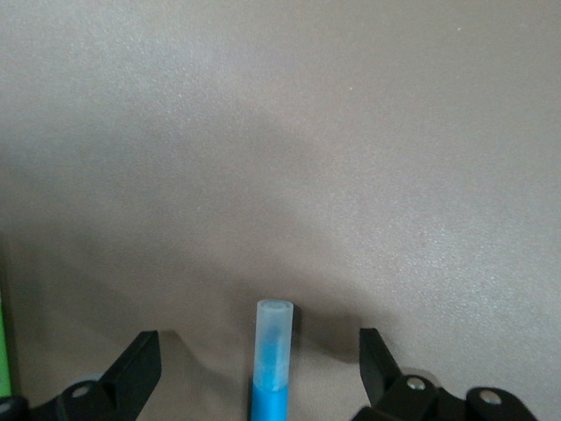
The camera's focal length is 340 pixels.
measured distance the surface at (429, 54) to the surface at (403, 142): 3.8 centimeters
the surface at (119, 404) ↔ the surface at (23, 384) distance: 7.5 centimeters
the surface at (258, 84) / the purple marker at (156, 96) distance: no purple marker in view
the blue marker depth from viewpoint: 14.0 centimeters
